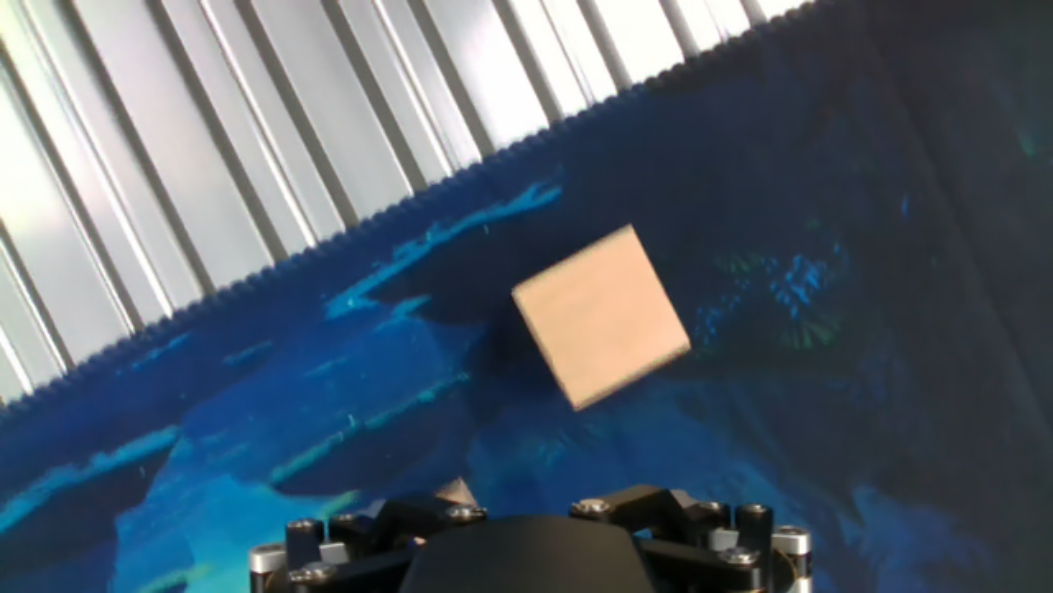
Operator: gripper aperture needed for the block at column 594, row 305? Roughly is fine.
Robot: About 62mm.
